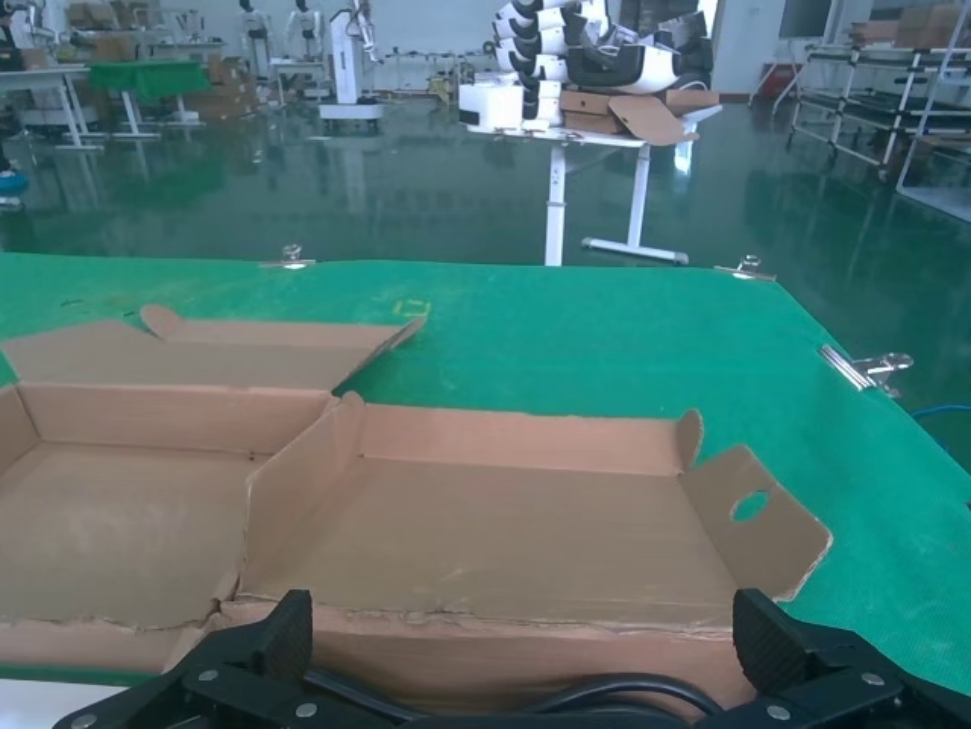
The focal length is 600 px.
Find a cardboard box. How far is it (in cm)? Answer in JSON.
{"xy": [490, 561], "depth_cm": 31.5}
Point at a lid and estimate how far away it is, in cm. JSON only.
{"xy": [179, 350], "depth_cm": 54.5}
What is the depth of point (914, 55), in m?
3.764
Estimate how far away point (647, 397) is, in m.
0.516
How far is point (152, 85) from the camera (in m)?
4.474
